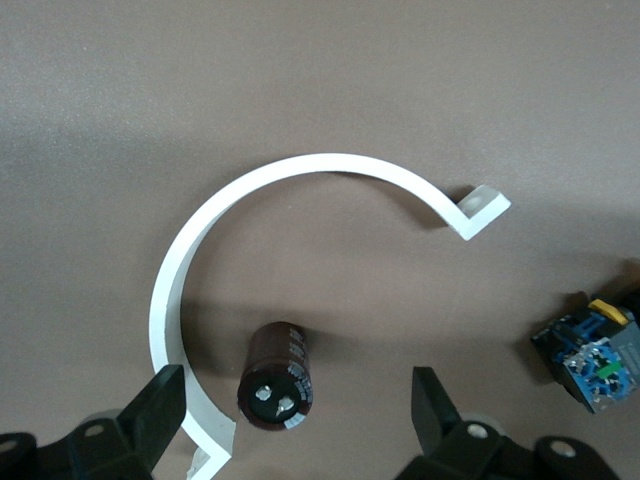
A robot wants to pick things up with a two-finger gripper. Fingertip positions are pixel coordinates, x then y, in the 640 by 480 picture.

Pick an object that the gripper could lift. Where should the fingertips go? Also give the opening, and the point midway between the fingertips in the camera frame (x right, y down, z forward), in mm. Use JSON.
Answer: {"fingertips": [[222, 358], [331, 365]], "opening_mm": 51, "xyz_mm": [-21, 55, 181]}

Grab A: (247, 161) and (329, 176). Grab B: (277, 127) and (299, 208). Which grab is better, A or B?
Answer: B

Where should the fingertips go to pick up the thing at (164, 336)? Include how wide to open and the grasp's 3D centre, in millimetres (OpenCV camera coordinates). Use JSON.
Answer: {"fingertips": [[259, 141], [291, 205]], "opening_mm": 32, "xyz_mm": [-21, -32, 175]}

